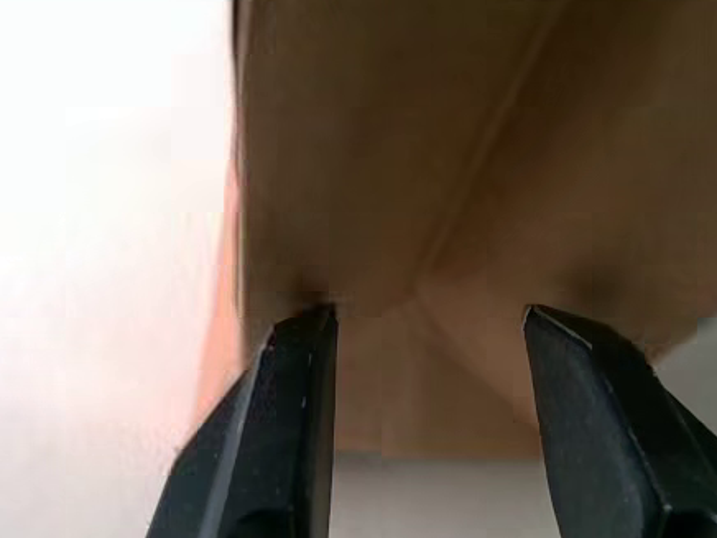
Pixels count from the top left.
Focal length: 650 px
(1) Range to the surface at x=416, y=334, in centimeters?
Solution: It's 11.6 cm away.
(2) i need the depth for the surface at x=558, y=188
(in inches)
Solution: Estimated at 3.4 in.
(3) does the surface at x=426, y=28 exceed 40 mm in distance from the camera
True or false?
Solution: true
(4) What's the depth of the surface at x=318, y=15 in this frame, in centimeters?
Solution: Approximately 6.3 cm.
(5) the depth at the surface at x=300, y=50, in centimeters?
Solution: Approximately 6.6 cm.
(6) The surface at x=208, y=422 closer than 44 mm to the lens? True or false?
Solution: false
